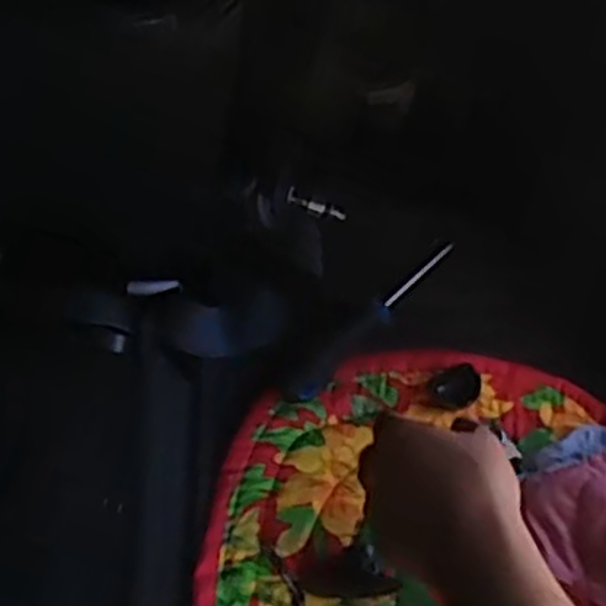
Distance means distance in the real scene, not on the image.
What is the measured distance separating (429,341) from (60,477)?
1.032ft

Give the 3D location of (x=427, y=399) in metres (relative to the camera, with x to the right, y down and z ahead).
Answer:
(0.101, 0.078, 0.734)

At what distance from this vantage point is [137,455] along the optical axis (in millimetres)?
668

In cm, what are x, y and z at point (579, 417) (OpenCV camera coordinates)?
(22.1, 9.1, 73.1)

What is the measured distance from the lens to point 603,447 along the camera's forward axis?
0.702 metres

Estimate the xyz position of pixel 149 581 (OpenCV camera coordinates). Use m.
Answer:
(-0.109, 0.197, 0.647)

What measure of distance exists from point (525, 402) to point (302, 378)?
0.182 metres

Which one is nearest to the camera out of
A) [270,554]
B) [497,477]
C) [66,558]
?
[497,477]

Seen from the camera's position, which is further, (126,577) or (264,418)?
(264,418)

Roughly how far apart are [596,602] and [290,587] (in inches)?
8.67

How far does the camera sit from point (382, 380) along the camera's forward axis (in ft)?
2.442

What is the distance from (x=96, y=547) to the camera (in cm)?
63.3

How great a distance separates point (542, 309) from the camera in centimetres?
73.8

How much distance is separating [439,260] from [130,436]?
0.969 feet

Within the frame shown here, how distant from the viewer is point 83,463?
0.645 m

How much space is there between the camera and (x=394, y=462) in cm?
53.8

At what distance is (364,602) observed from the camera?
0.681 m

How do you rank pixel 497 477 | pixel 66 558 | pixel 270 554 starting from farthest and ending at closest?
pixel 270 554 > pixel 66 558 > pixel 497 477

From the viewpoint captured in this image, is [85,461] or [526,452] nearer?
[85,461]

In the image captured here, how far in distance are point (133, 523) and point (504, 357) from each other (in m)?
0.326

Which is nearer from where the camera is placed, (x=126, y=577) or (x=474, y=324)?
(x=126, y=577)

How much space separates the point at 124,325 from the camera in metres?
0.590
